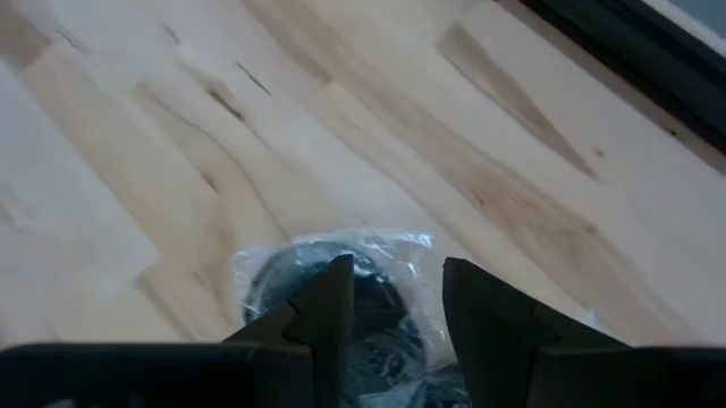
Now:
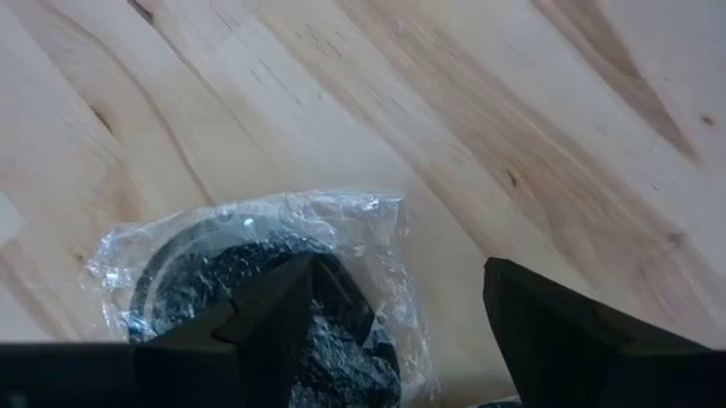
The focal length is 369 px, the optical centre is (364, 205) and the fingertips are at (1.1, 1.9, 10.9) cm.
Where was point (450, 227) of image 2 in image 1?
[446, 239]
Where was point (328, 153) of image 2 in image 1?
[361, 196]
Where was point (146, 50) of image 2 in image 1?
[238, 137]
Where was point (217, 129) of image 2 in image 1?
[287, 185]
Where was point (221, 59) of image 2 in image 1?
[286, 139]
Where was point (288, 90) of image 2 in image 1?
[330, 155]
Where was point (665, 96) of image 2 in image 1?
[571, 140]
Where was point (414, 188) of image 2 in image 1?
[418, 214]
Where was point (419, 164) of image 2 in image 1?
[419, 197]
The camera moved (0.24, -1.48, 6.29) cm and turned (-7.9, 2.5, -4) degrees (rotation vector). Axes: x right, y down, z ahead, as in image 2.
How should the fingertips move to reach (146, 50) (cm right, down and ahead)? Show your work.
In image 1: (238, 137)
Lens distortion: small
With the camera's turn undone = (238, 137) rotated by (7.9, -2.5, 4) degrees = (222, 71)
Parallax in x = 222 - 146 = 76 px
Pixels from centre = 222 - 364 = -142 px
Depth = (focal length * move right - pixels from centre * move ahead) / parallax = (369 * 0.24 - (-142) * 6.29) / 76 = (88.56 - (-893.18)) / 76 = 981.74 / 76 = 12.9 cm
Right of the camera = (x - centre x) * depth / focal length = (146 - 364) * 12.9 / 369 = -7.6 cm
Down from the camera = (y - centre y) * depth / focal length = (50 - 205) * 12.9 / 369 = -5.4 cm
From the fingertips = (right, down, depth) - fingertips = (-7.6, -5.4, 12.9) - (1.1, 1.9, 10.9) = (-8.7, -7.3, 2.0) cm
Between the fingers? no
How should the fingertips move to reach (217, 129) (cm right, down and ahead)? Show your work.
In image 1: (287, 185)
Lens distortion: small
With the camera's turn undone = (287, 185) rotated by (7.9, -2.5, 4) degrees = (272, 127)
Parallax in x = 272 - 217 = 55 px
Pixels from centre = 272 - 364 = -92 px
Depth = (focal length * move right - pixels from centre * move ahead) / parallax = (369 * 0.24 - (-92) * 6.29) / 55 = (88.56 - (-578.68)) / 55 = 667.24 / 55 = 12.1 cm
Right of the camera = (x - centre x) * depth / focal length = (217 - 364) * 12.1 / 369 = -4.8 cm
Down from the camera = (y - centre y) * depth / focal length = (129 - 205) * 12.1 / 369 = -2.5 cm
From the fingertips = (right, down, depth) - fingertips = (-4.8, -2.5, 12.1) - (1.1, 1.9, 10.9) = (-5.9, -4.4, 1.2) cm
Between the fingers? no
